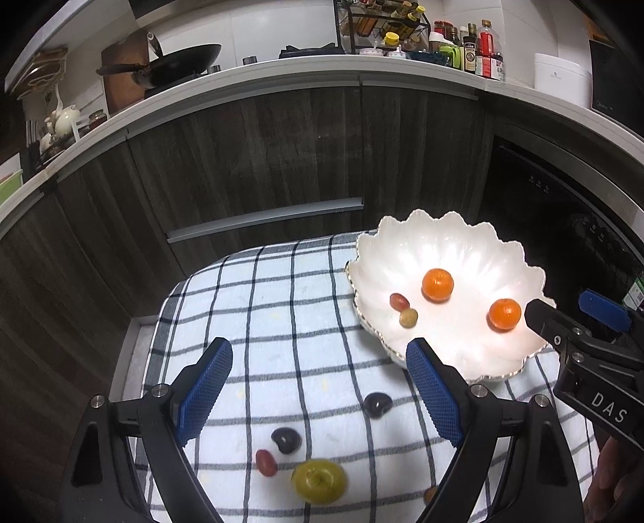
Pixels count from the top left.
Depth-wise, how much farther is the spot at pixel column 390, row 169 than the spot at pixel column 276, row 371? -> Roughly 13.4 inches
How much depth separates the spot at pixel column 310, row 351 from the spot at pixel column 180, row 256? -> Roughly 15.8 inches
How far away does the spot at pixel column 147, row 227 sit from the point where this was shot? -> Roughly 23.6 inches
